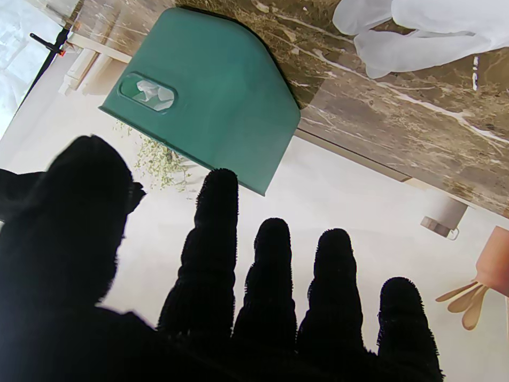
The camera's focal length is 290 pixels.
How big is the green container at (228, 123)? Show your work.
Real size ≈ 24.4 cm
Edge pixels: (139, 49), (292, 136)
Size in pixels = √((292 - 139)² + (136 - 49)²) = 176 px
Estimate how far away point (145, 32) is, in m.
0.474
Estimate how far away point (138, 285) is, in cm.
71.8
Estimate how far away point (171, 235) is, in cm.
71.8
